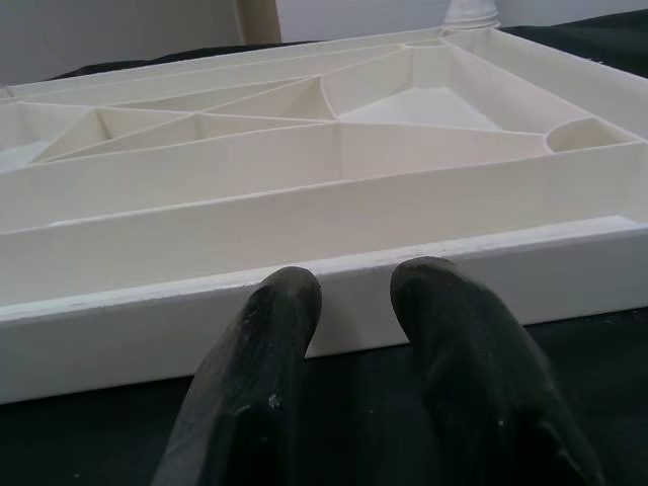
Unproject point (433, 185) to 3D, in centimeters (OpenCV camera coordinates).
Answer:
(3.0, -1.4, 11.1)

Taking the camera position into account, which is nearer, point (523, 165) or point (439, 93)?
point (523, 165)

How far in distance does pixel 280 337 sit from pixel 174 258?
6.3cm

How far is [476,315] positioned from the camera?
0.223 feet

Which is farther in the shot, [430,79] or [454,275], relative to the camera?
[430,79]

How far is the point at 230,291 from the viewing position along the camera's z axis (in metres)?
0.101

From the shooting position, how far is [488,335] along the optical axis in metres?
0.064

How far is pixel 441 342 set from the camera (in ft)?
0.230

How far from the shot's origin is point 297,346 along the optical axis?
6.8 centimetres

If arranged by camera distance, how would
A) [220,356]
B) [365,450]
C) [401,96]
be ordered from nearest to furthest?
[220,356] → [365,450] → [401,96]

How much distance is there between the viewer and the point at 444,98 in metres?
0.255

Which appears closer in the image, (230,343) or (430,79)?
(230,343)

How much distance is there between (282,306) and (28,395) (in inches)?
3.77

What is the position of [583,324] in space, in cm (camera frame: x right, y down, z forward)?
(7.7, 2.6, 12.1)

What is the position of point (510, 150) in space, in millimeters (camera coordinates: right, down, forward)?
(64, -30, 141)

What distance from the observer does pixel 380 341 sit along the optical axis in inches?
4.71

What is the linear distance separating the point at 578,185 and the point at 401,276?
0.206 ft

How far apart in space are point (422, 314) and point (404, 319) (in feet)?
0.039

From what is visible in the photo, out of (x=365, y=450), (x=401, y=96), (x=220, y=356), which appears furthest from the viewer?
(x=401, y=96)

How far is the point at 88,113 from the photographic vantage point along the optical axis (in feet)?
0.715

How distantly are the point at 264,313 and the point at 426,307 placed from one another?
31 millimetres

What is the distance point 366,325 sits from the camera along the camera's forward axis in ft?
0.377

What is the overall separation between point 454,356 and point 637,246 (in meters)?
0.079
